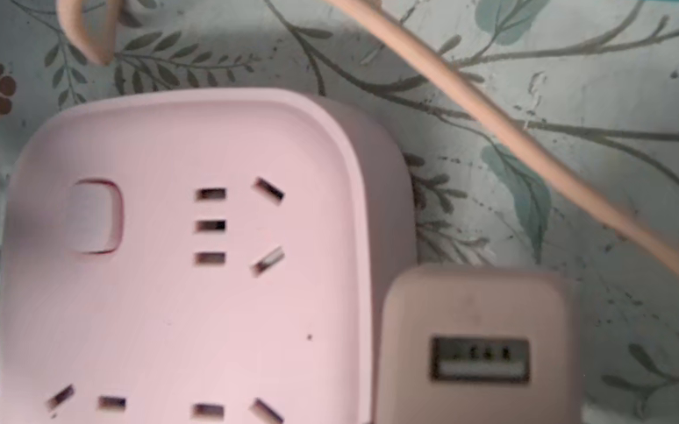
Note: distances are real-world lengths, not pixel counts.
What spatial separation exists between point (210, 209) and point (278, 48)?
50mm

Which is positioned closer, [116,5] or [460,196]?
[460,196]

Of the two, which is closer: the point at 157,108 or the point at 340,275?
the point at 340,275

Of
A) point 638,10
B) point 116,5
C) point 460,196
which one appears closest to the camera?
point 638,10

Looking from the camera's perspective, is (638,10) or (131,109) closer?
(638,10)

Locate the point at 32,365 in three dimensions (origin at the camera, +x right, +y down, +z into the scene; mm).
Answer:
(-67, 31, 163)

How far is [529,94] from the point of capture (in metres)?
0.132

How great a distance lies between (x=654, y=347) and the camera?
4.78 inches

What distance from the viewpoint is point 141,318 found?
14.7 cm

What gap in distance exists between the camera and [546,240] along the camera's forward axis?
13.2cm

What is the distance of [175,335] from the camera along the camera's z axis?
143 millimetres

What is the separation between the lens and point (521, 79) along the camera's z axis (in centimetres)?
13.3

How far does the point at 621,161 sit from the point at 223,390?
0.096 metres

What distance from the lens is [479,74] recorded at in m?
0.138

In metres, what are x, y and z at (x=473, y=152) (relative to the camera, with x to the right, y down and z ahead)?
(0.033, -0.014, 0.140)

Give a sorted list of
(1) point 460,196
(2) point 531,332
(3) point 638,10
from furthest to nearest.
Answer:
(1) point 460,196
(3) point 638,10
(2) point 531,332

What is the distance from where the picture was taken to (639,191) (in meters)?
0.121

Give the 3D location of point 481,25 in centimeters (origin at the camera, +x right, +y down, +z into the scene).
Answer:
(3.5, -4.3, 13.7)

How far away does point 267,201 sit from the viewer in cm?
13.1

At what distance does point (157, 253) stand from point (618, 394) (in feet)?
0.345

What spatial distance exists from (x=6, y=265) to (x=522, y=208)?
124mm

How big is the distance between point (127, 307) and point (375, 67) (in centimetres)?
7.5

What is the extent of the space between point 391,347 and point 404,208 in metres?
0.062
